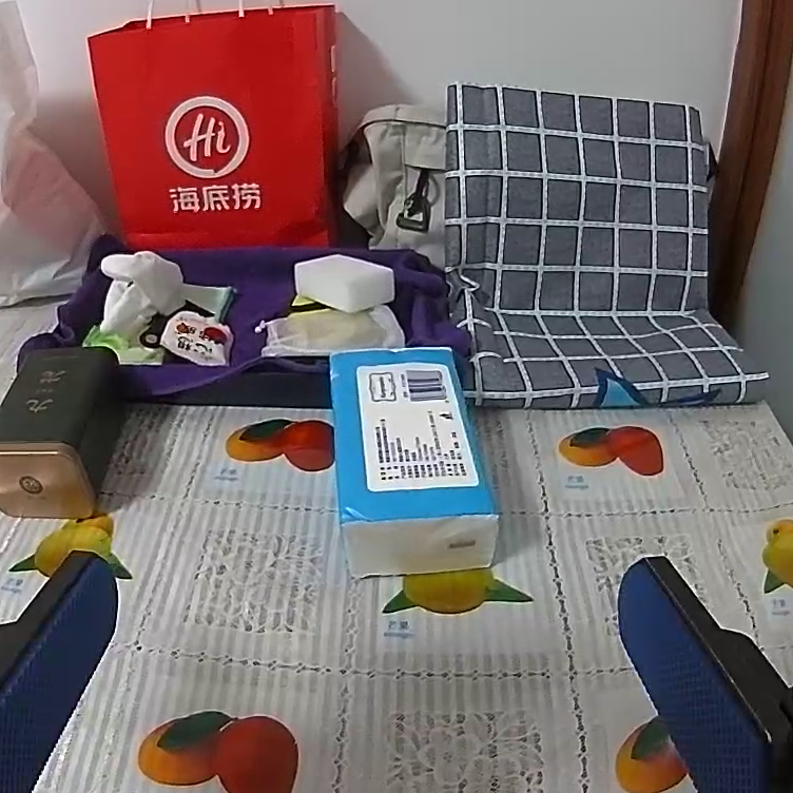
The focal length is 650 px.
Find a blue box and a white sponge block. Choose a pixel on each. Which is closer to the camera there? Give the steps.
Blue box: at (417, 507), depth ≈ 35.3 cm
White sponge block: at (346, 284), depth ≈ 52.9 cm
Depths: 35.3 < 52.9
Closer to the camera: blue box
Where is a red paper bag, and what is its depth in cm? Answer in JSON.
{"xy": [217, 112], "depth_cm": 57.4}
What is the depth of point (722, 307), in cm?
76.8
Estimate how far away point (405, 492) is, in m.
0.361
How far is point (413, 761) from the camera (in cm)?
28.6
